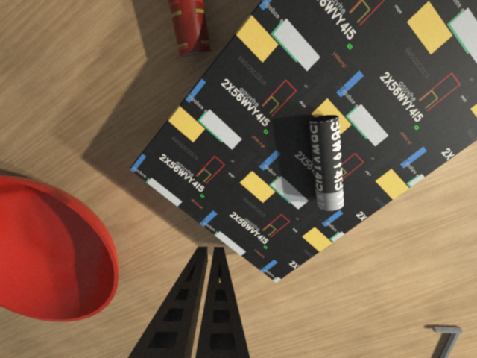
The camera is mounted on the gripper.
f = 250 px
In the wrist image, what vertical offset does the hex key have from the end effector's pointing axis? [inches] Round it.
6 down

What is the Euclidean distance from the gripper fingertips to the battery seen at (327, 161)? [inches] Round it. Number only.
3

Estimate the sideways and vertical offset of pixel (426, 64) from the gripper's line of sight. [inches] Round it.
4 to the right, 3 up

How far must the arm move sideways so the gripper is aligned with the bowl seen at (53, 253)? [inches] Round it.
6 to the left

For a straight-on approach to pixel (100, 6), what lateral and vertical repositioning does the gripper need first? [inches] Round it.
3 to the left, 4 up

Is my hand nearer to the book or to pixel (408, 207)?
book

